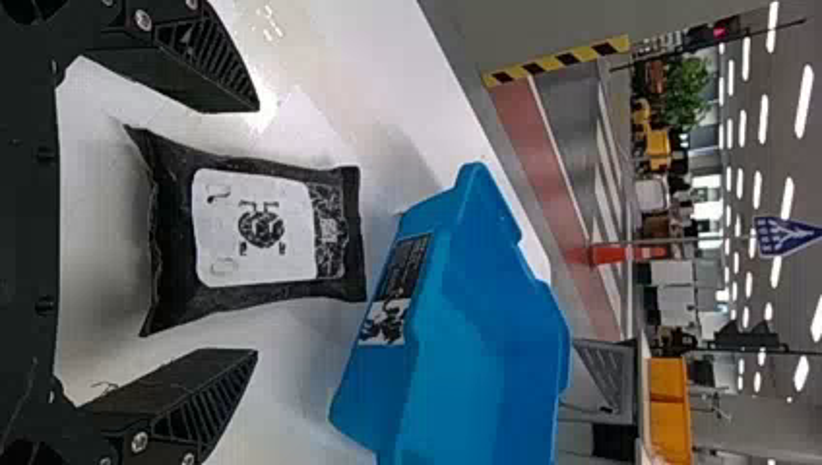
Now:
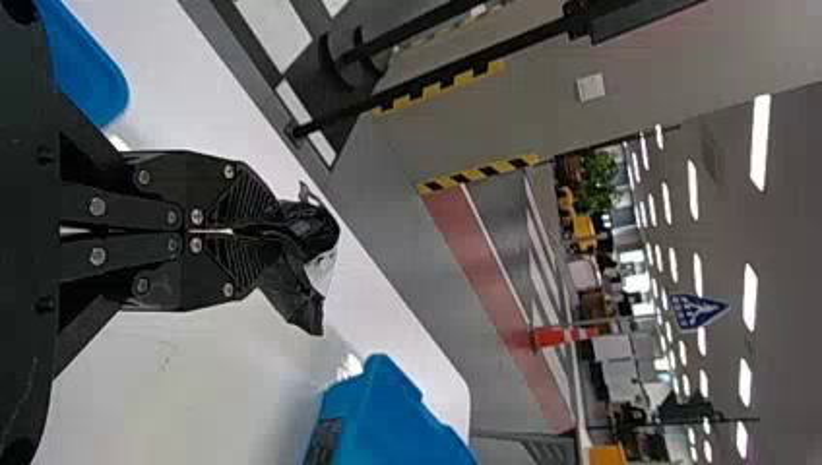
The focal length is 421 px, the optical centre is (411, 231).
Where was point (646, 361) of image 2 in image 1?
[707, 289]
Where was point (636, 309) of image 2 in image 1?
[703, 237]
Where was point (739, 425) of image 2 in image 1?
[802, 358]
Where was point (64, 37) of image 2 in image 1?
out of view
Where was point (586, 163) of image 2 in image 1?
[671, 72]
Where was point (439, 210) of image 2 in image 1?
[506, 108]
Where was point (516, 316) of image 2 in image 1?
[576, 231]
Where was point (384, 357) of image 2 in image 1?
[481, 167]
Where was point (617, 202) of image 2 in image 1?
[700, 119]
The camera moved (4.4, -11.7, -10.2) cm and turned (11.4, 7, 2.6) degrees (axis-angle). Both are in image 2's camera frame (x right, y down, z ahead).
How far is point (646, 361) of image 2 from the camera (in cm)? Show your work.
In image 1: (707, 289)
Lens distortion: small
Without the rotation = (707, 289) rotated by (-11.4, -7, -2.6) degrees = (651, 358)
Disparity in x = 651 − 646 = 5 px, too small to triangulate
Estimated depth ≈ 878.2 cm
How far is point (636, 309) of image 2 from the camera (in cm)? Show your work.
In image 1: (703, 237)
Lens distortion: small
Without the rotation = (703, 237) rotated by (-11.4, -7, -2.6) degrees = (639, 307)
Disparity in x = 639 − 636 = 3 px, too small to triangulate
Estimated depth ≈ 879.5 cm
